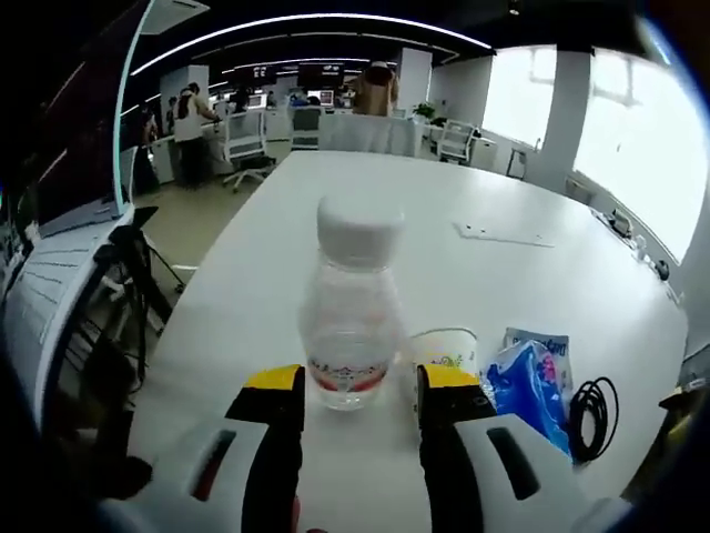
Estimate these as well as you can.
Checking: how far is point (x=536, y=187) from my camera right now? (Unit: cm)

92.8 cm

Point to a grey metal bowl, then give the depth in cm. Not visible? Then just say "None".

None

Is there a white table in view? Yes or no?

yes

